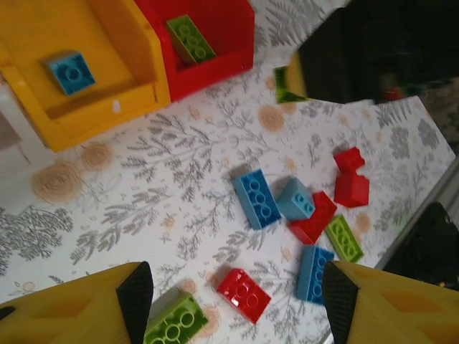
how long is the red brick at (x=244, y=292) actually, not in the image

5.2 cm

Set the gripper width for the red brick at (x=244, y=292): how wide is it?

3.1 cm

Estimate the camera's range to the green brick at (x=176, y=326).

25.0 cm

